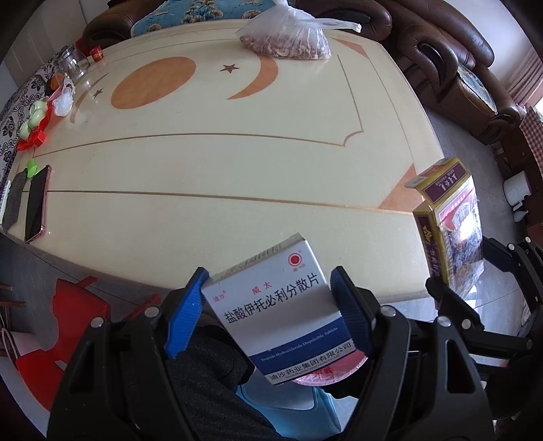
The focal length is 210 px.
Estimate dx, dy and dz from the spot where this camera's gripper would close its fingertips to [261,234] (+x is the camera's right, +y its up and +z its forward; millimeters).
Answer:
(-12, 16, 115)

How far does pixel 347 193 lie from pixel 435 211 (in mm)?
177

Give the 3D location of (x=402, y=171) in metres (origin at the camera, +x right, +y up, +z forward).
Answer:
(0.217, 0.077, 0.293)

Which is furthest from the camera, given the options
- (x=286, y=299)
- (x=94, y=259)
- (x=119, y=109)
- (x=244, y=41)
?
(x=244, y=41)

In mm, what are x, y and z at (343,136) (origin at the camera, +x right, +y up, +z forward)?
(114, 130, 302)

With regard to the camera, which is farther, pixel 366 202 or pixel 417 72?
pixel 417 72

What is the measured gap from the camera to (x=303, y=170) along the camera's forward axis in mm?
277

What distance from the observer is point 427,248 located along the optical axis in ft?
0.374

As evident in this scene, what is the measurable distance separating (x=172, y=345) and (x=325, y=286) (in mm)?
77

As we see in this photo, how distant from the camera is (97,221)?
233mm

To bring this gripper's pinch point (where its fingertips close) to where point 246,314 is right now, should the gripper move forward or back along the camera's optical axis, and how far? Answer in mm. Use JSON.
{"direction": "back", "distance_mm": 32}

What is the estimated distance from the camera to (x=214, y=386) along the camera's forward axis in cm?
23.4

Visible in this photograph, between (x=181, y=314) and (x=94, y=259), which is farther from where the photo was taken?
(x=94, y=259)

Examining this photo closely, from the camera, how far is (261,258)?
101 millimetres

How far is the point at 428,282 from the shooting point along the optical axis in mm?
117

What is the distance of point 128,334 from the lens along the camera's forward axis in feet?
0.203

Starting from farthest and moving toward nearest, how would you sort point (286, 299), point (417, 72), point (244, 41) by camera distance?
1. point (417, 72)
2. point (244, 41)
3. point (286, 299)

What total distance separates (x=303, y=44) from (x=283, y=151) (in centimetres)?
29.9

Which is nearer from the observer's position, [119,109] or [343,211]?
[343,211]

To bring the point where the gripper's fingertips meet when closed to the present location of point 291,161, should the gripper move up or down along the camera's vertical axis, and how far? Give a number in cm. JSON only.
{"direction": "up", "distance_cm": 11.3}

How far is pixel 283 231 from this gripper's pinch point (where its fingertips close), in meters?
0.121

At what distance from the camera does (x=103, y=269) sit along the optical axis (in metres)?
0.214

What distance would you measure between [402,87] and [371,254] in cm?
46.1

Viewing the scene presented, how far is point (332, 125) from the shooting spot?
1.011ft

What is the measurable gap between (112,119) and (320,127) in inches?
15.79

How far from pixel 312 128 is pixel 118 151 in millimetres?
326

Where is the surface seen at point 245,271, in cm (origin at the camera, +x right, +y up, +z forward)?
(-1.2, -2.6, 9.8)
